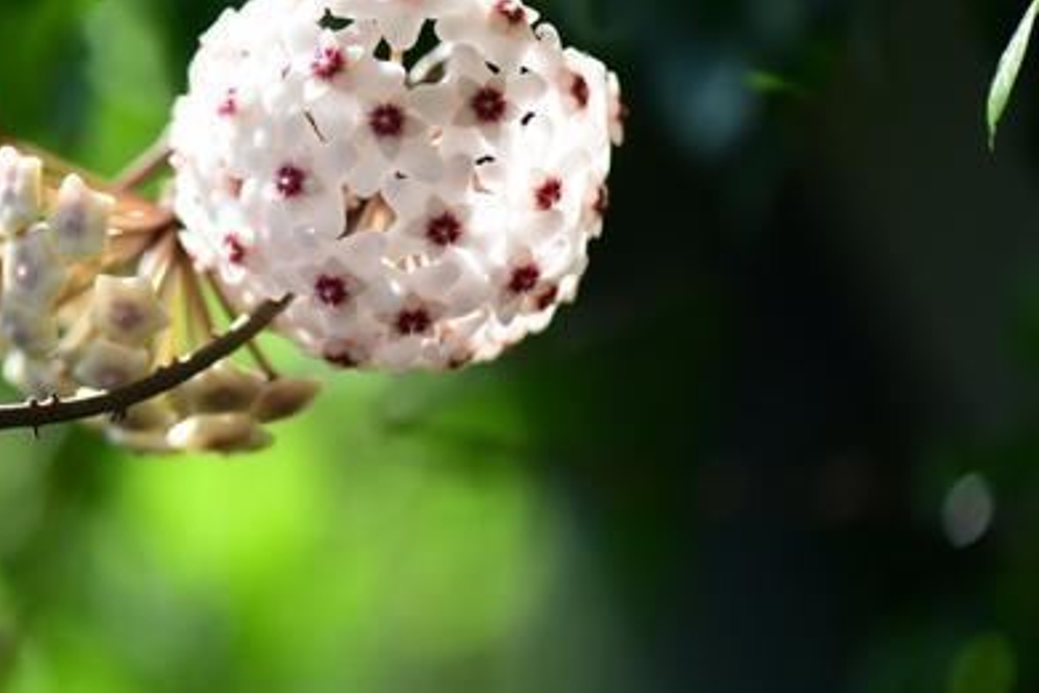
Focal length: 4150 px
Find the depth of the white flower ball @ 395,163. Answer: 68.2 centimeters, roughly.
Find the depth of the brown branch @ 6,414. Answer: 65.1 centimeters, roughly.
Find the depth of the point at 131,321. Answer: 71.4 centimeters, roughly.
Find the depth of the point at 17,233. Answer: 72.6 centimeters, roughly.
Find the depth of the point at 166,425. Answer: 74.6 centimeters, roughly.
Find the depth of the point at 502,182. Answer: 69.5 centimeters, roughly.
